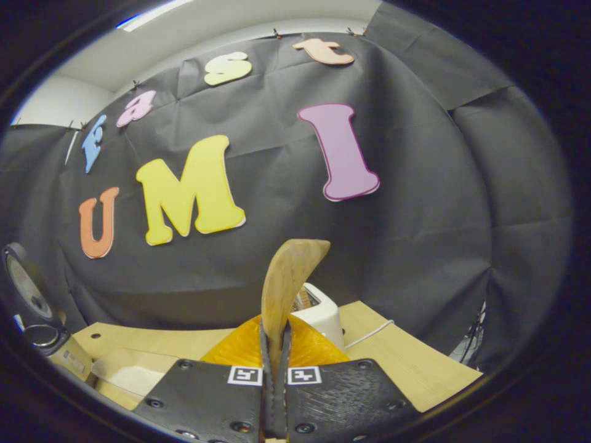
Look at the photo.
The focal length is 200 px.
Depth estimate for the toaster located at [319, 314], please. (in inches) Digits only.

11.8

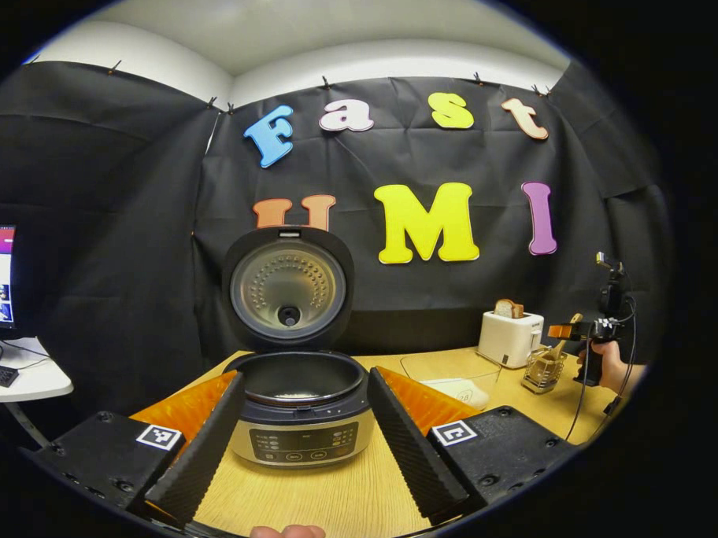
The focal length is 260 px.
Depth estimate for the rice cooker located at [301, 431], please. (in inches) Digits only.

7.8

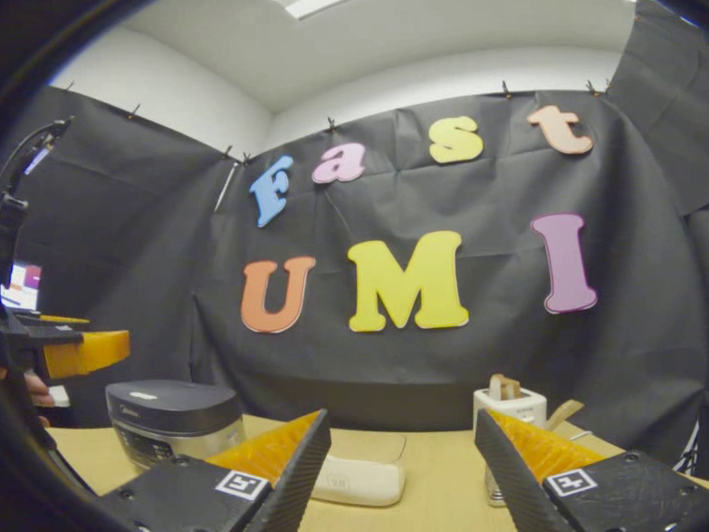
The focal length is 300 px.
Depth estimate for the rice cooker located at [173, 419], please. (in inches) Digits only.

12.5

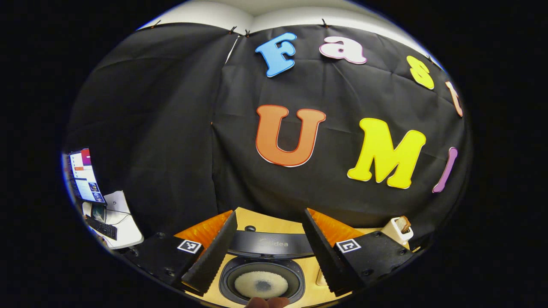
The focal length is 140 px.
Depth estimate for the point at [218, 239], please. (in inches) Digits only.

3.2

